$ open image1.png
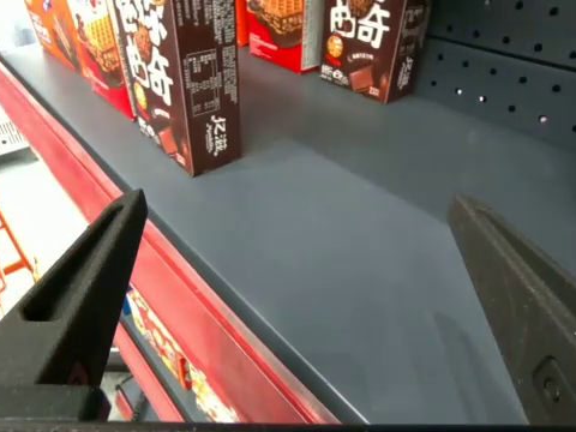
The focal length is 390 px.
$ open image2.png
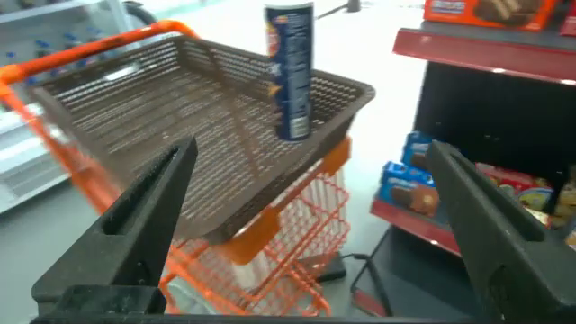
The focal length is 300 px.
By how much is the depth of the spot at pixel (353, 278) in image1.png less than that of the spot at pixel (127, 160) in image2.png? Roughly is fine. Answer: 27 centimeters.
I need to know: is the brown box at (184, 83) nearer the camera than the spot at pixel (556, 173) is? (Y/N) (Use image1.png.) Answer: Y.
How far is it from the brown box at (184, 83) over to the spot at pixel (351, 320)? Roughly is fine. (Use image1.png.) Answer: Roughly 16 centimeters.
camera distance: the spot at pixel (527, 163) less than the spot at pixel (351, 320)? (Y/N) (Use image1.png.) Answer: N.
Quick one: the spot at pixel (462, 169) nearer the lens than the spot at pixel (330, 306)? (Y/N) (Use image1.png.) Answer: N.
